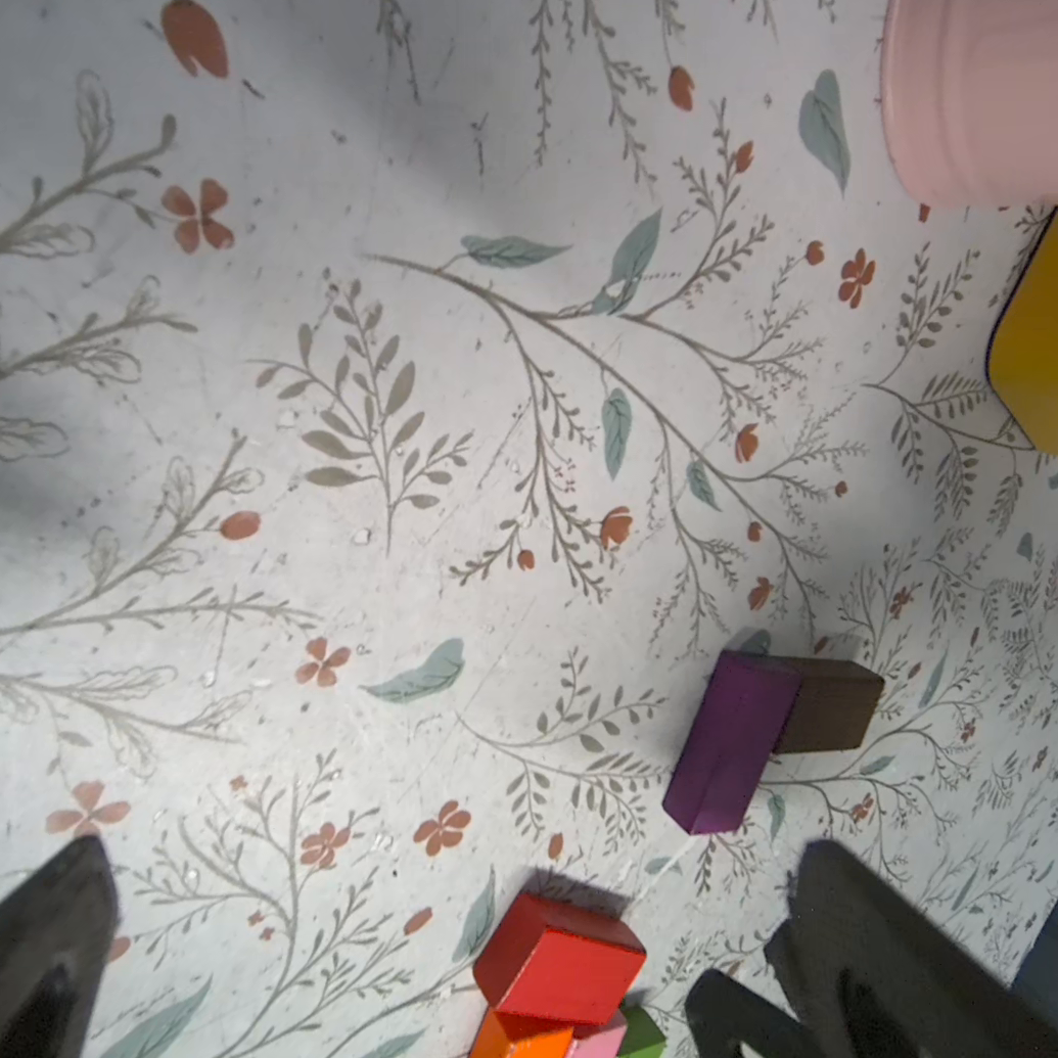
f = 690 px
- Jaw opening for the purple block near column 749, row 692 (millimeters)? Answer in JSON.
- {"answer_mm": 29}
- Please determine how far apart the red block near column 558, row 964 and the orange block near column 517, row 1054 are. Give it in millimeters. Answer in JSON.
- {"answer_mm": 32}
- How far does the dark brown block near column 838, row 696 sit from the purple block near column 749, row 692 (millimeters)? Answer in JSON.
- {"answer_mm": 54}
- Along its longest axis, how long is the purple block near column 749, row 692 (millimeters)? Answer in JSON.
- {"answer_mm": 61}
- Can you see whether the dark brown block near column 838, row 696 or the red block near column 558, row 964 is farther from the camera? Answer in JSON.
- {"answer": "dark brown block"}
